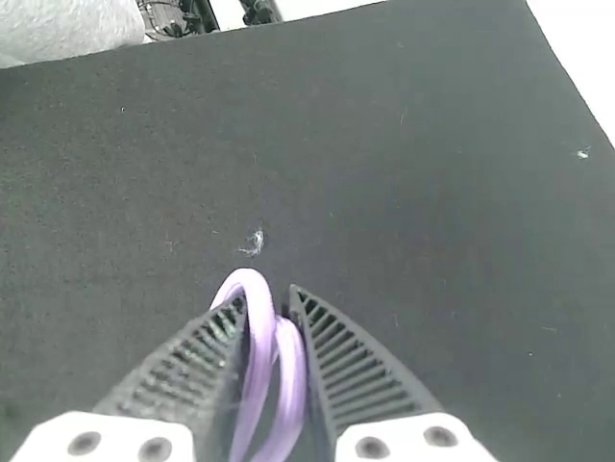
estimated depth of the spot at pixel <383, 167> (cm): 30.2
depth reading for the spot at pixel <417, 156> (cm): 30.5
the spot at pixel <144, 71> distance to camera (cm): 31.2
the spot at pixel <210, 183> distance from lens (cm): 29.3
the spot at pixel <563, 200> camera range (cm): 30.1
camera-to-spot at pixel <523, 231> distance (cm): 29.5
